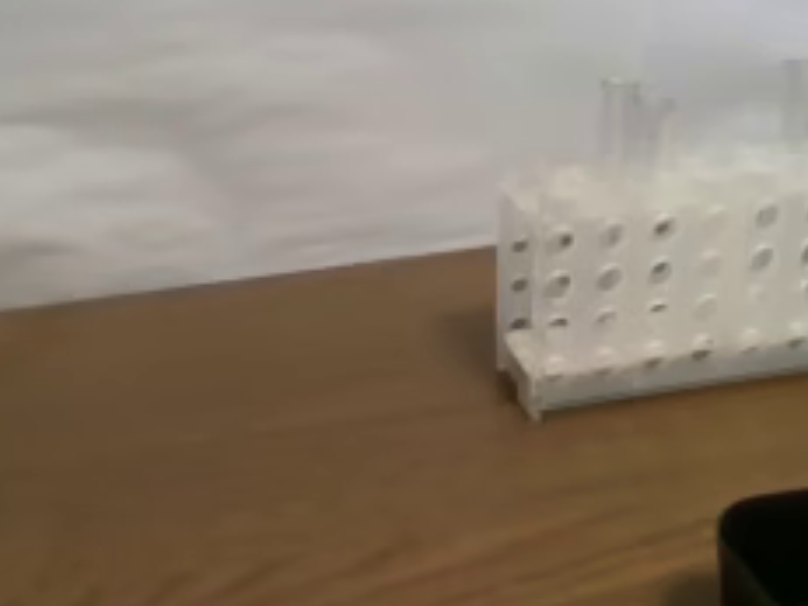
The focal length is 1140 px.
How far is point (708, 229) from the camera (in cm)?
47.3
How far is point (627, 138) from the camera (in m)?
0.611
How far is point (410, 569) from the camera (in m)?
0.410
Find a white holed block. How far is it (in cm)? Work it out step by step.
Position in the image: (711, 271)
Edges: (709, 160), (733, 380)
Apparent size = √((733 − 709)² + (380 − 160)²) = 221 px
Actual size ≈ 9.8 cm
Depth = focal length × actual size ÷ apparent size = 1140 × 9.8 ÷ 221 = 50.6 cm
